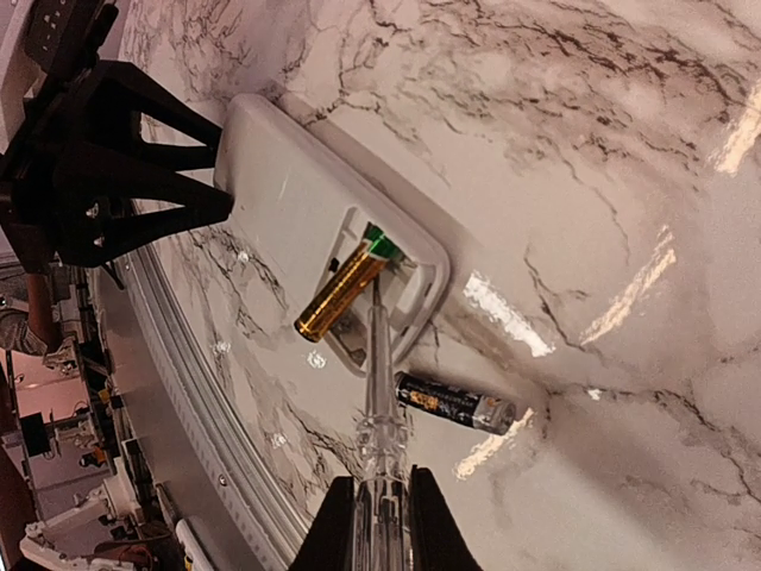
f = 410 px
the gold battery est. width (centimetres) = 1
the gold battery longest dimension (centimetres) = 4
